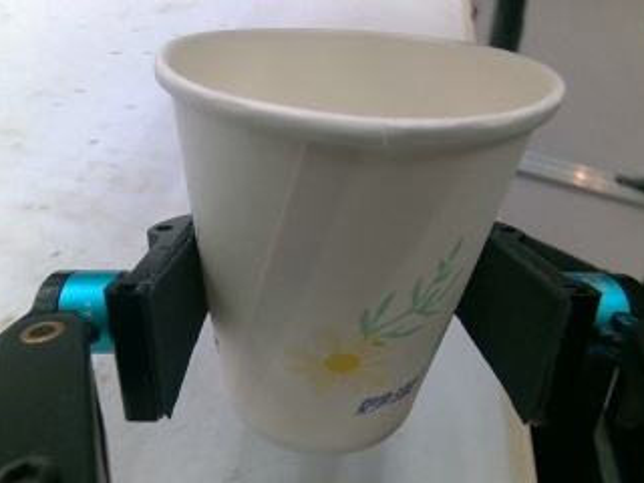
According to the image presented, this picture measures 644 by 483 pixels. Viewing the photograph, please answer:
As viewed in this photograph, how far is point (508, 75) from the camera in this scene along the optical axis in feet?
0.276

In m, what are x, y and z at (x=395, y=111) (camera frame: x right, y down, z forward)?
(0.017, -0.031, 0.106)

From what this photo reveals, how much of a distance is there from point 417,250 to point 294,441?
0.052 meters

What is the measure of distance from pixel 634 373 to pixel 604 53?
1.476 meters

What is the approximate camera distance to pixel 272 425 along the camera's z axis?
9.1cm

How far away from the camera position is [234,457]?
0.452ft

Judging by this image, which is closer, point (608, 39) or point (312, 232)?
point (312, 232)

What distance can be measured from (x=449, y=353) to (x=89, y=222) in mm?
159

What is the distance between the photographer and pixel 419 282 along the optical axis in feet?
0.236

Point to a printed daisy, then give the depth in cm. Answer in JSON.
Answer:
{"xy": [339, 361], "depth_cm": 7.8}

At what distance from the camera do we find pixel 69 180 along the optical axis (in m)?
0.195

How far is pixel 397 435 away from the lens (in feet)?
0.495

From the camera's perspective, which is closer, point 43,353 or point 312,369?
point 43,353

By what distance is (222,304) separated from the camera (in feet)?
0.275

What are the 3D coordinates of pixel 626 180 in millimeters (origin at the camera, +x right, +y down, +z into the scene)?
(729, -147, 1094)

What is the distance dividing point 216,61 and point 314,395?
70 millimetres

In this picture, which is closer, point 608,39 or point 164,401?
point 164,401

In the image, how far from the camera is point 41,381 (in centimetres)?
5.3
